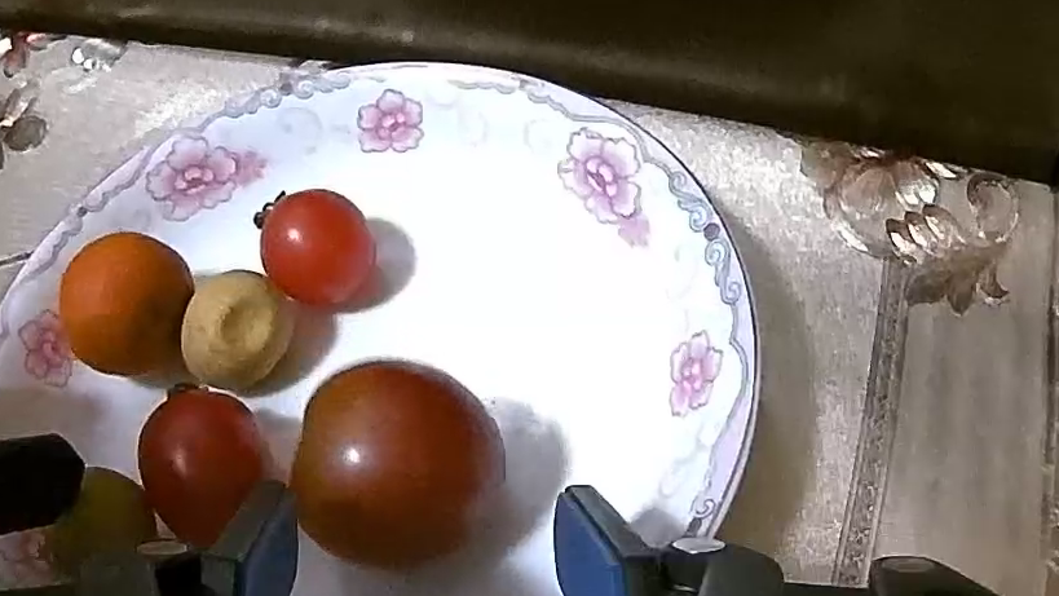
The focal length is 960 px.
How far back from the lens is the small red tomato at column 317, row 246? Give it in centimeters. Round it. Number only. 23
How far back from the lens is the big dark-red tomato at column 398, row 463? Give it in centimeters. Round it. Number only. 17
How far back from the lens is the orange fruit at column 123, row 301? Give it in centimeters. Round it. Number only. 21
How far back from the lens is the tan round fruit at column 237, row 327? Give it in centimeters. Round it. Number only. 22
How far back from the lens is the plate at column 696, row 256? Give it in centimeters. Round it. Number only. 20
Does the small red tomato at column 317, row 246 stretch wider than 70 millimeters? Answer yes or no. no
